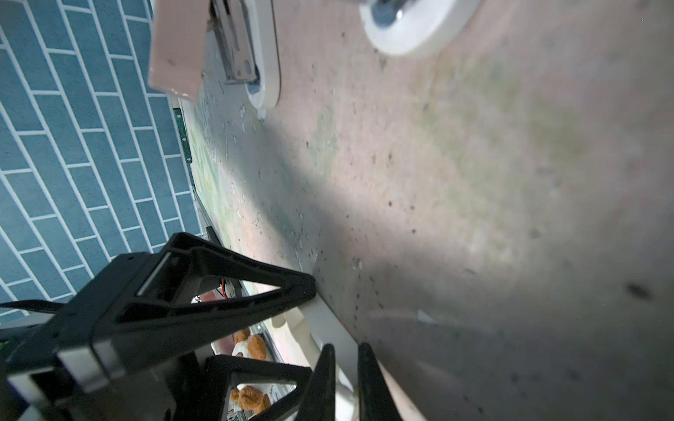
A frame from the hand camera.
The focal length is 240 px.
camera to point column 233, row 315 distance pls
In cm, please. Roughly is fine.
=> approx. 11 centimetres
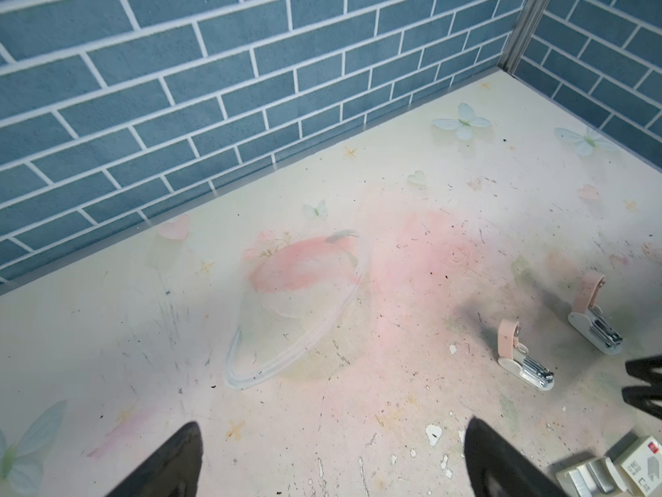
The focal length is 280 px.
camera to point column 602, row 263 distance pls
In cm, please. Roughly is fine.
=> approx. 42 centimetres
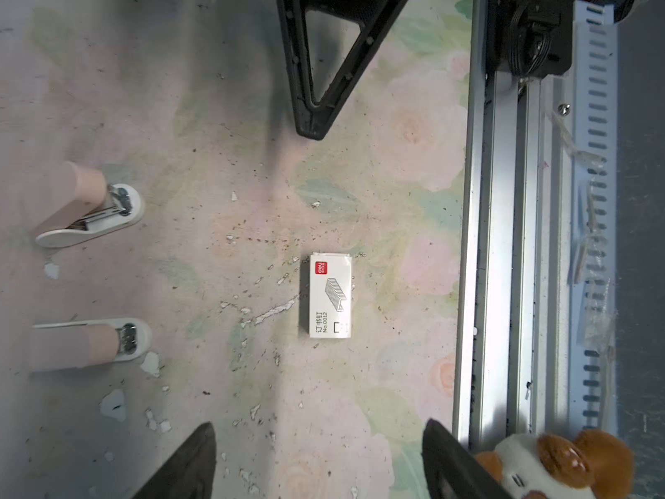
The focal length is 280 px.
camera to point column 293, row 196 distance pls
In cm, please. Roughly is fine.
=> approx. 22 centimetres
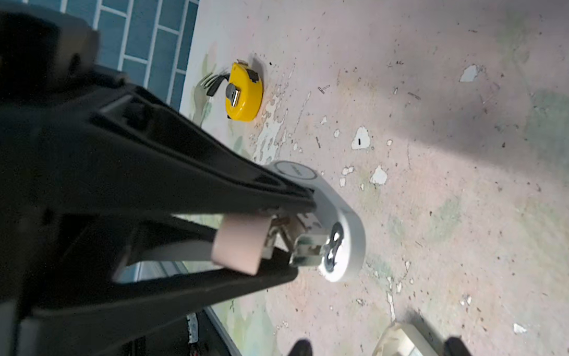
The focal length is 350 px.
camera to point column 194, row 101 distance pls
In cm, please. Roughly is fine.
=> approx. 57 centimetres
